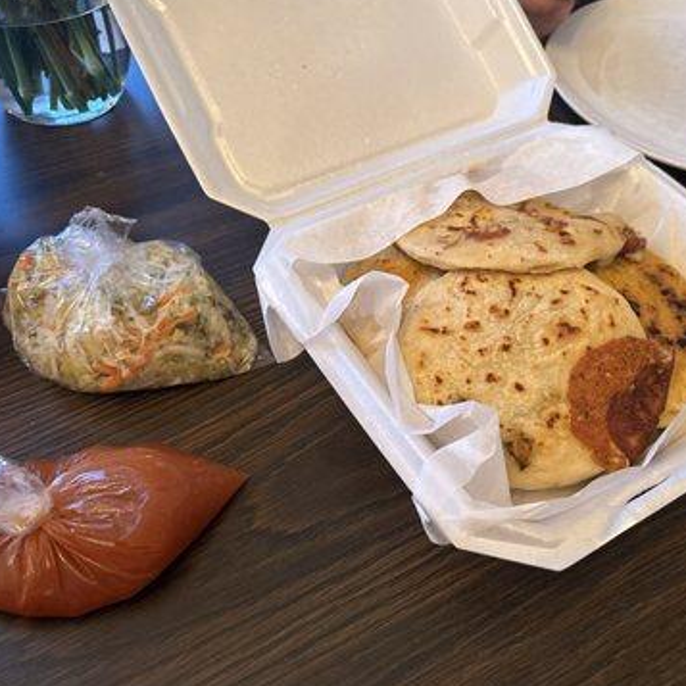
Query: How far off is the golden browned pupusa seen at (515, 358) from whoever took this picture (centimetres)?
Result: about 55 cm
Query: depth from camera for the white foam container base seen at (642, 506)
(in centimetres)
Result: about 50 cm
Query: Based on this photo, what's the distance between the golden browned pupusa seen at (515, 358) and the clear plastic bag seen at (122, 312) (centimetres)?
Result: about 20 cm
